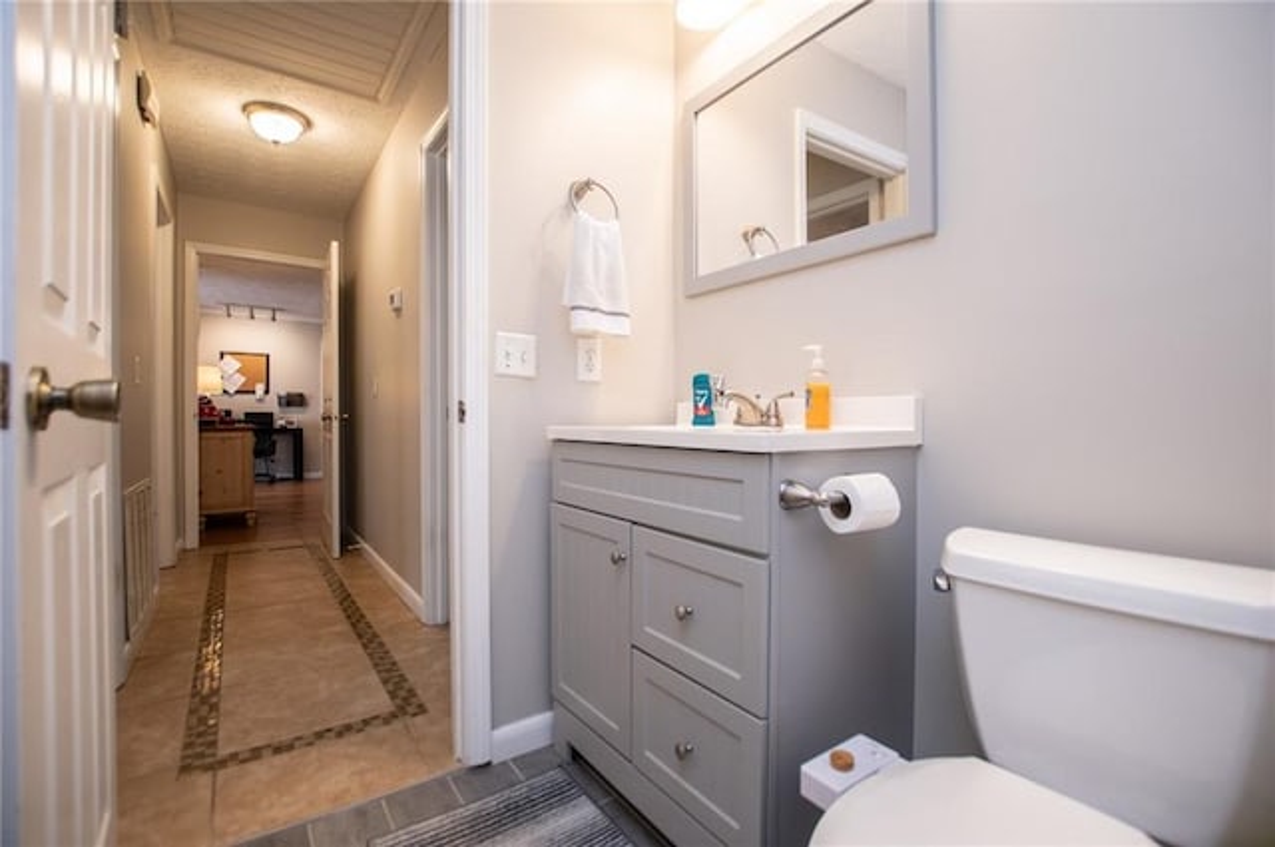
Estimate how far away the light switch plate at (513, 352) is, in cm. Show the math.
Endpoints: (515, 332), (515, 377)
True size ≈ 12.0 cm
Apparent size = 377 − 332 = 45 px
Focal length ≈ 580 px
Distance = focal length × true size ÷ apparent size = 580 × 12.0 ÷ 45 = 154.7 cm
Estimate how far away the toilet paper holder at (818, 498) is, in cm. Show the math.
Endpoints: (778, 493), (851, 506)
True size ≈ 12.1 cm
Apparent size = √((851 − 778)² + (506 − 493)²) = 74 px
Distance = focal length × true size ÷ apparent size = 580 × 12.1 ÷ 74 = 94.8 cm
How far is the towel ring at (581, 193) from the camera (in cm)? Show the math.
Endpoints: (567, 198), (619, 207)
True size ≈ 15.0 cm
Apparent size = √((619 − 567)² + (207 − 198)²) = 53 px
Distance = focal length × true size ÷ apparent size = 580 × 15.0 ÷ 53 = 164.2 cm
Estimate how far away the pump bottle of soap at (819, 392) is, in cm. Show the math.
Endpoints: (817, 345), (818, 429)
True size ≈ 19.3 cm
Apparent size = √((818 − 817)² + (429 − 345)²) = 84 px
Distance = focal length × true size ÷ apparent size = 580 × 19.3 ÷ 84 = 133.3 cm
